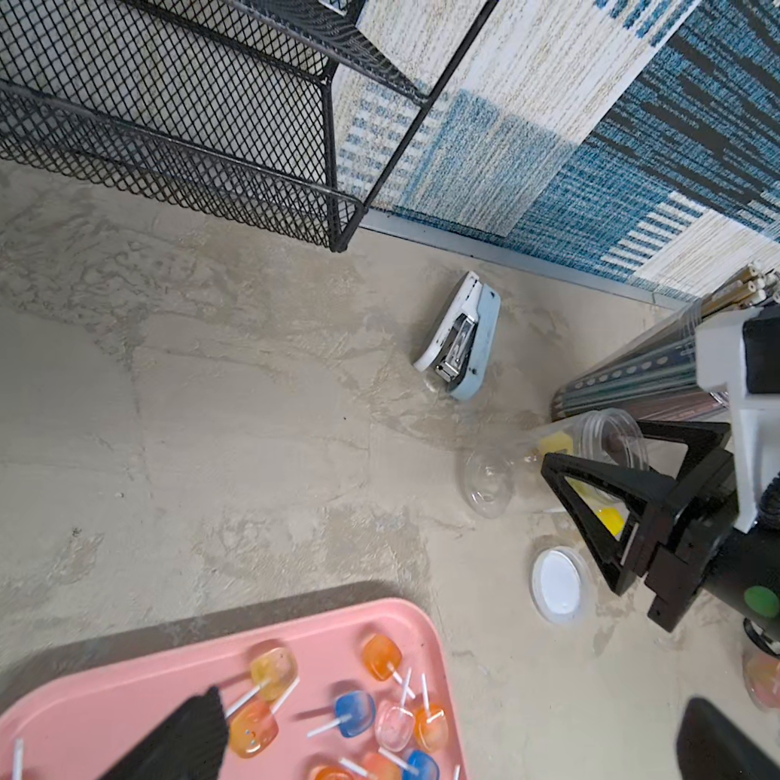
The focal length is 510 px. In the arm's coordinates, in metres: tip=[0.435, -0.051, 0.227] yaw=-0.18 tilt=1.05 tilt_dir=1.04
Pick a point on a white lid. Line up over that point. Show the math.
White lid: pixel (564, 591)
Going straight down, the gripper lands at: (243, 724)
Gap right in the image ~ 0.219 m
Gap up in the image ~ 0.083 m
Image right, in the arm's axes = (cos(yaw), sin(yaw)) = (cos(-0.18), sin(-0.18)) = (0.984, -0.179)
Image up, in the arm's axes = (-sin(yaw), cos(yaw)) = (0.179, 0.984)
Move = gap right * image right + gap up * image up = 0.219 * (0.984, -0.179) + 0.083 * (0.179, 0.984) = (0.230, 0.042) m
Goal = tip + move = (0.435, -0.051) + (0.230, 0.042) = (0.665, -0.009) m
Distance to move = sqrt(0.230**2 + 0.042**2) = 0.234 m
Lined up already (within 0.02 m)? 0.234 >= 0.02, so no
